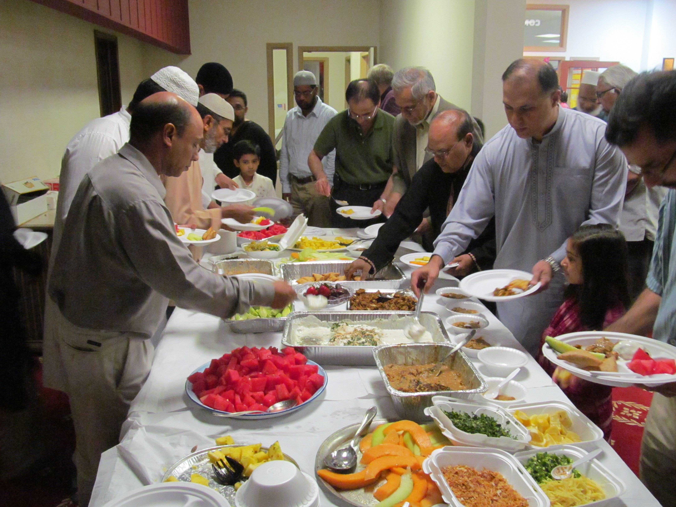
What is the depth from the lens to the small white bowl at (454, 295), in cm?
222.5
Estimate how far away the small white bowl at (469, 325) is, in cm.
191.4
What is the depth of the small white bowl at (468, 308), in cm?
210.9
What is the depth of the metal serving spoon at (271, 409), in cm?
135.9
